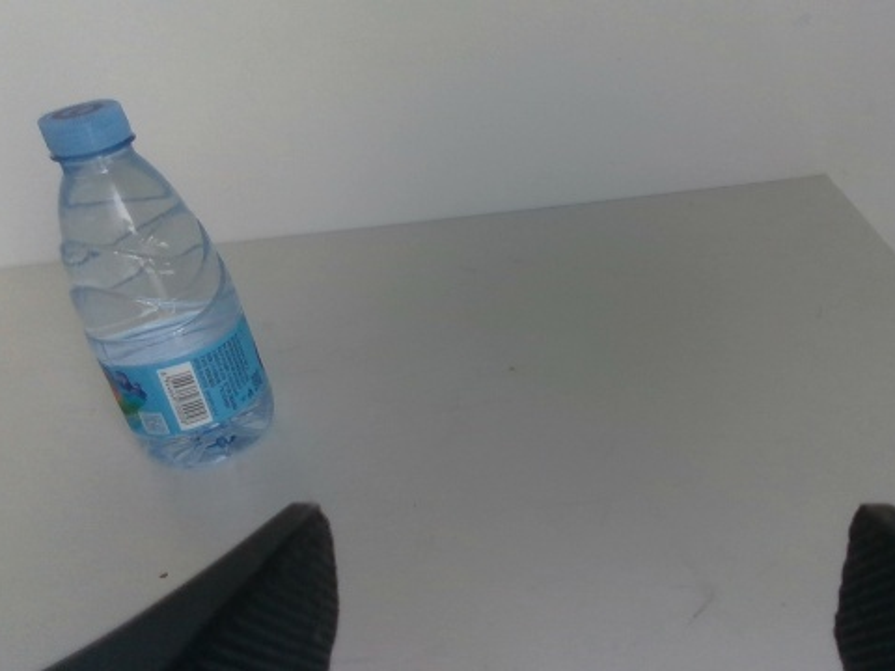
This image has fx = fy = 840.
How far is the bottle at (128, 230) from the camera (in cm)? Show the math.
Physical span: about 16.4 cm
Edges: (78, 105), (219, 458)
Span in the image = sqrt((219 - 78)^2 + (458 - 105)^2) = 380 px
Distance = focal length * physical span / span in the image = 840 * 16.4 / 380 = 36.3 cm
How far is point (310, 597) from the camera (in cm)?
10.7
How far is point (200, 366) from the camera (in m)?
0.375
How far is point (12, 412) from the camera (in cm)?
45.9
